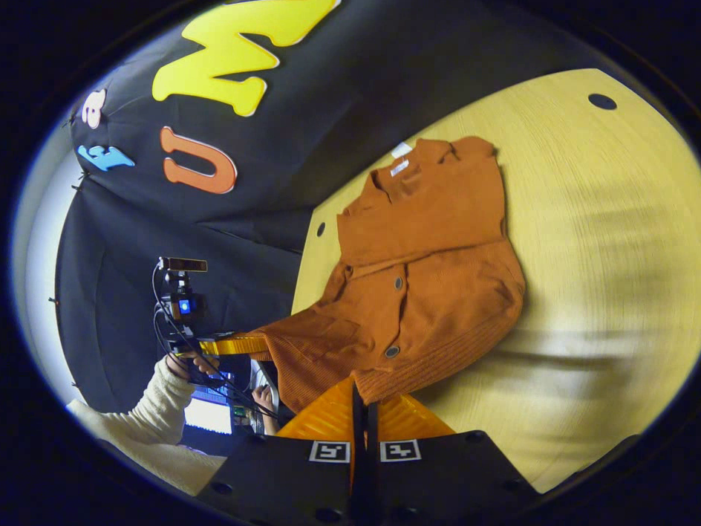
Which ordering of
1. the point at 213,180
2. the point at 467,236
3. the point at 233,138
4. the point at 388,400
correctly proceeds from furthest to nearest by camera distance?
1. the point at 213,180
2. the point at 233,138
3. the point at 467,236
4. the point at 388,400

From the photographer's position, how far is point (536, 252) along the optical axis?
0.21 m

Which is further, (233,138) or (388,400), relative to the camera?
(233,138)

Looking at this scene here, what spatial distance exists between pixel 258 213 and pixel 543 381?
39.96 inches

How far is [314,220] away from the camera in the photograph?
0.92m

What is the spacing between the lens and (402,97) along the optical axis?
357 millimetres

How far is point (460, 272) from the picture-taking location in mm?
294

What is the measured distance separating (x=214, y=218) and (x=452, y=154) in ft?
3.15

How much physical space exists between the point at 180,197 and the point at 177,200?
0.03 meters

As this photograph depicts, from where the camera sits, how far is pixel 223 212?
0.87 meters

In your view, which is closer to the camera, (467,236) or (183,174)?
(467,236)

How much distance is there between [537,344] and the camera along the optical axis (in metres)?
0.18

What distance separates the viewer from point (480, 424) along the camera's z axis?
19.0 centimetres

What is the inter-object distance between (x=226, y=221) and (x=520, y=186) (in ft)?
3.45

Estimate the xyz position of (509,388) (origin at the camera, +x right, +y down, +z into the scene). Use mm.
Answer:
(175, 159, 185)

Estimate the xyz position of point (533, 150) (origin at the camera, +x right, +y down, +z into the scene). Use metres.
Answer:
(0.257, -0.188, 0.228)

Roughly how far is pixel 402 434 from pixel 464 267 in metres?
0.27

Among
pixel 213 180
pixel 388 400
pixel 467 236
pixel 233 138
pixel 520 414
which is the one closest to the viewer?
pixel 388 400

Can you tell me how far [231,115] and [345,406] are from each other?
1.885ft

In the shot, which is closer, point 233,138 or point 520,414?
point 520,414

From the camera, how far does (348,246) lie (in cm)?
55.9

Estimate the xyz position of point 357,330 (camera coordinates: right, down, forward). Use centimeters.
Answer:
(1.2, 14.5, 43.1)

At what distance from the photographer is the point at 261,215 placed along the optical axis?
3.052 feet
